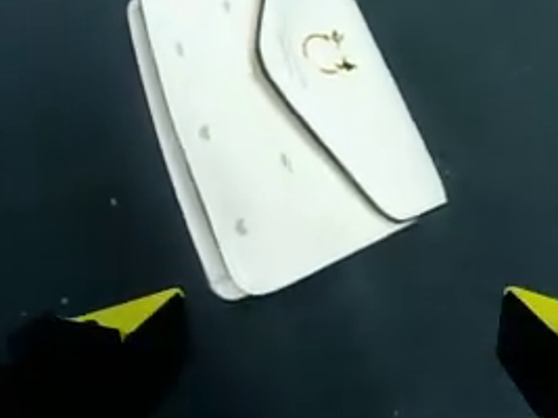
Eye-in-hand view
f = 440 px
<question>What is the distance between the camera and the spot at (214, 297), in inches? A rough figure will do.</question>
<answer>9</answer>
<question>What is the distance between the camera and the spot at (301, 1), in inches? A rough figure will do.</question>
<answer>9</answer>
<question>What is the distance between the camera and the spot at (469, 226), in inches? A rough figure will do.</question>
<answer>11</answer>
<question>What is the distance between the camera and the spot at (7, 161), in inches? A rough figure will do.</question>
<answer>9</answer>
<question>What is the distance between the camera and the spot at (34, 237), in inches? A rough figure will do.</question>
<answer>9</answer>
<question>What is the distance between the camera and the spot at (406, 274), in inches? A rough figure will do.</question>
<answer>10</answer>
